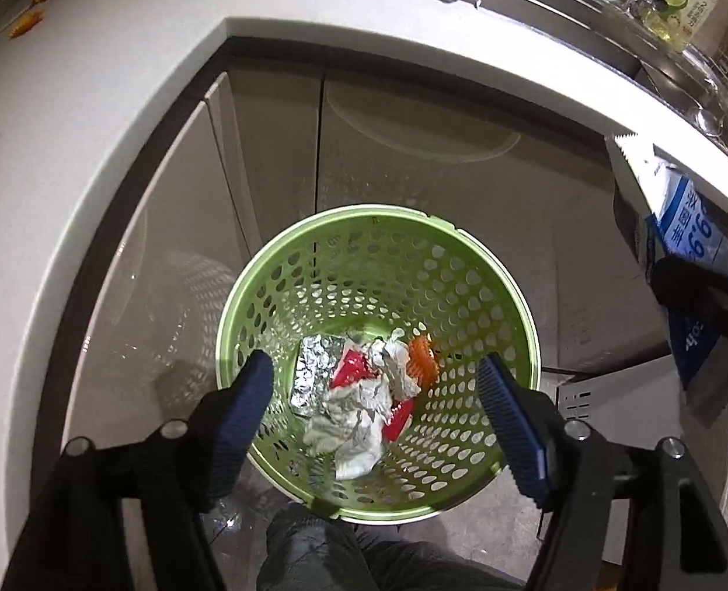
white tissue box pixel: white tissue box not visible
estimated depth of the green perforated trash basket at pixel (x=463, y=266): 0.337 m
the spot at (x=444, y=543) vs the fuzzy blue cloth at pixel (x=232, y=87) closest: no fuzzy blue cloth visible
